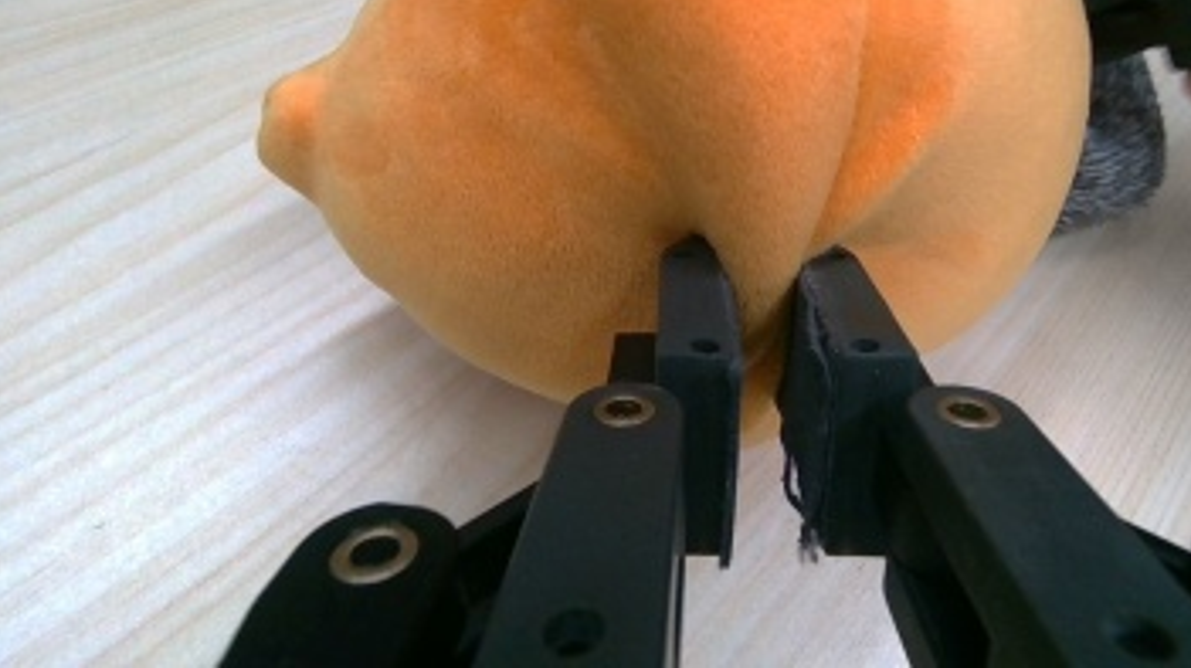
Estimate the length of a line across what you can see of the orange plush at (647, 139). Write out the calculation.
Actual size: about 13.0 cm
Edges: (262, 139), (1080, 139)
Size in pixels = 1080 - 262 = 818 px
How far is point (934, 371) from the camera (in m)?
0.19
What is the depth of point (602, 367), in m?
0.11
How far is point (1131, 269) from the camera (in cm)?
22.6
